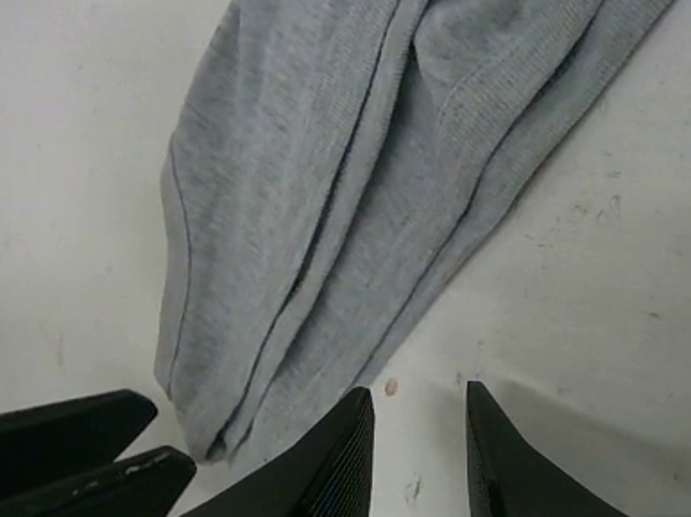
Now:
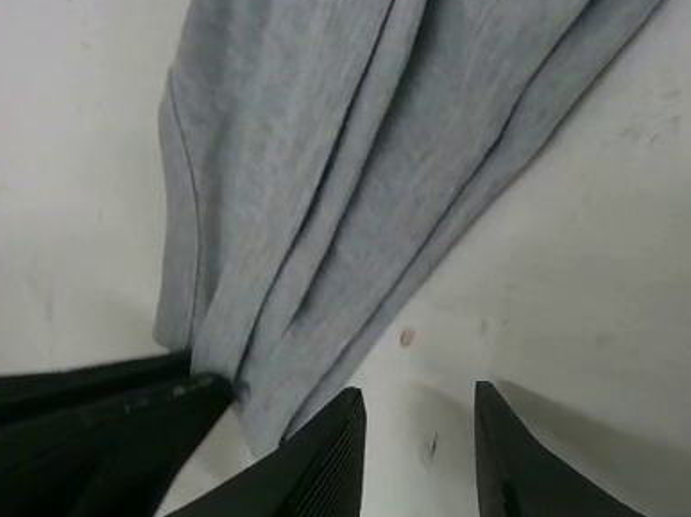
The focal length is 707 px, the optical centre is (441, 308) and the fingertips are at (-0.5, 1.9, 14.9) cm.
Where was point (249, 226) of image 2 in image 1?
[251, 283]
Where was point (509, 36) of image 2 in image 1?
[469, 121]
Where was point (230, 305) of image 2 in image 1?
[229, 354]
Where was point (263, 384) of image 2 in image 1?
[256, 433]
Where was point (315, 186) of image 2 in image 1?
[306, 249]
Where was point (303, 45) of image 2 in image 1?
[293, 120]
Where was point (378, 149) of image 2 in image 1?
[362, 214]
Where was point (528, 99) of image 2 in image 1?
[489, 175]
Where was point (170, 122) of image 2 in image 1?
[171, 182]
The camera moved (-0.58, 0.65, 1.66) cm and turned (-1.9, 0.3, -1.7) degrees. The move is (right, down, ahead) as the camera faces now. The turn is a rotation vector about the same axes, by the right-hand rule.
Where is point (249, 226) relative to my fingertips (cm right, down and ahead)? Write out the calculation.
Match in image 1: (251, 283)
Lens distortion: small
Without the rotation = (251, 283) rotated by (1.9, -0.3, 1.7) degrees = (248, 254)
Disparity in y = 254 - 226 = 28 px
Pixels from centre = 254 - 308 = -54 px
Depth = (focal length × move down - pixels from centre × move ahead) / disparity = (707 × 0.65 - (-54) × 1.66) / 28 = (459.55 - (-89.64)) / 28 = 549.19 / 28 = 19.6 cm
Right of the camera = (x - centre x) × depth / focal length = (249 - 441) × 19.6 / 707 = -5.3 cm
Down from the camera = (y - centre y) × depth / focal length = (226 - 308) × 19.6 / 707 = -2.3 cm
Offset = (right, down, depth) - fingertips = (-5.3, -2.3, 19.6) - (-0.5, 1.9, 14.9) = (-4.8, -4.2, 4.7) cm
If I closed now, would that point be between the fingertips? no
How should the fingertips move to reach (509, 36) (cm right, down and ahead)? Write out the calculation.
Match in image 1: (469, 121)
Lens distortion: small
Without the rotation = (469, 121) rotated by (1.9, -0.3, 1.7) degrees = (471, 97)
Disparity in y = 97 - 36 = 61 px
Pixels from centre = 97 - 308 = -211 px
Depth = (focal length × move down - pixels from centre × move ahead) / disparity = (707 × 0.65 - (-211) × 1.66) / 61 = (459.55 - (-350.26)) / 61 = 809.81 / 61 = 13.3 cm
Right of the camera = (x - centre x) × depth / focal length = (509 - 441) × 13.3 / 707 = 1.3 cm
Down from the camera = (y - centre y) × depth / focal length = (36 - 308) × 13.3 / 707 = -5.1 cm
Offset = (right, down, depth) - fingertips = (1.3, -5.1, 13.3) - (-0.5, 1.9, 14.9) = (1.8, -7.0, -1.6) cm
If I closed now, would that point be between the fingertips? no
